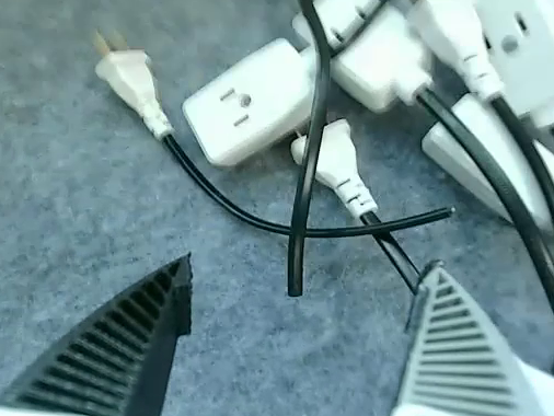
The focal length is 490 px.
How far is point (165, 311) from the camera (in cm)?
11.1
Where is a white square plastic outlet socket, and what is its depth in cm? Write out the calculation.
Position in the image: (260, 100)
Endpoints: (197, 139), (305, 71)
Size in pixels = √((305 − 197)² + (139 − 71)²) = 128 px
Actual size ≈ 5.6 cm
Depth = focal length × actual size / size in pixels = 490 × 5.6 / 128 = 21.4 cm
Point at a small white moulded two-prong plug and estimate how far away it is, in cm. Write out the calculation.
Position in the image: (123, 67)
Endpoints: (119, 95), (149, 68)
Size in pixels = √((149 − 119)² + (95 − 68)²) = 40 px
Actual size ≈ 2.1 cm
Depth = focal length × actual size / size in pixels = 490 × 2.1 / 40 = 25.7 cm
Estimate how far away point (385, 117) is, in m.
0.228
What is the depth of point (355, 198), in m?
0.206
